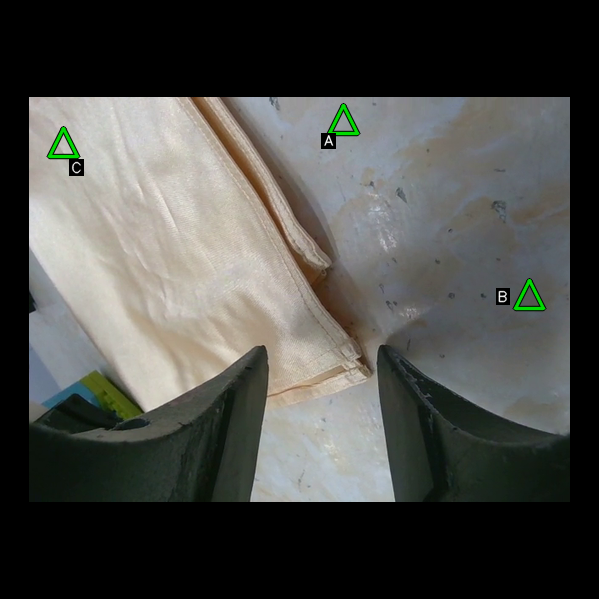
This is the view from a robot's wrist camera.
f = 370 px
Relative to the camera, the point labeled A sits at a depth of 11.6 cm.
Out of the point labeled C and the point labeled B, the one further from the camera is the point labeled C.
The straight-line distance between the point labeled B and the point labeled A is 7.9 cm.
